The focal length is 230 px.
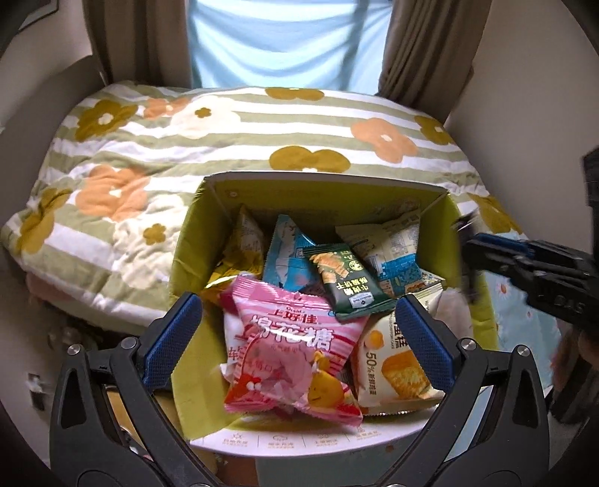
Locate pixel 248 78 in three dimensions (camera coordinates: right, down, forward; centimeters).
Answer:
(-30.3, -89.5, 110.4)

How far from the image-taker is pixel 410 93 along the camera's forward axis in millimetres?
1077

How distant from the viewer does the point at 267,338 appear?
14.5 cm

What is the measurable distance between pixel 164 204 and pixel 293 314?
1.785 feet

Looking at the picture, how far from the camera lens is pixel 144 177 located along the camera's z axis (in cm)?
59.6

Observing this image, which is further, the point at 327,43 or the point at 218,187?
the point at 327,43

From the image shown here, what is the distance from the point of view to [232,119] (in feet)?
2.520

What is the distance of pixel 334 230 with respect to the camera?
307 millimetres

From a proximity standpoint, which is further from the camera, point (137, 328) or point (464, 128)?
point (464, 128)

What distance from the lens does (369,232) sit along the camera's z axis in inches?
11.22

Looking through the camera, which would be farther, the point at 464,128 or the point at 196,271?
the point at 464,128

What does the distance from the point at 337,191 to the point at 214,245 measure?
0.147 meters

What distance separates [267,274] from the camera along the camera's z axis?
23.5 centimetres

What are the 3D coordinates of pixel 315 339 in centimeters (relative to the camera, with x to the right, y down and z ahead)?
(1.0, 7.4, 14.4)

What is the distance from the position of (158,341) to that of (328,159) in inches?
28.52

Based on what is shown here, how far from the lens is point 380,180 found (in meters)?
0.240

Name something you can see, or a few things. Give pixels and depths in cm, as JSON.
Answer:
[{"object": "dark green cracker packet", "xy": [344, 285], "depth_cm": 19.1}, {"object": "striped flower quilt", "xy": [149, 157], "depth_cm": 62.9}, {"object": "pink marshmallow bag", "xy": [295, 355], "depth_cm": 13.5}, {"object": "yellow-green cardboard box", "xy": [325, 178], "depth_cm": 23.2}]

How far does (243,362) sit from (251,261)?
118 mm
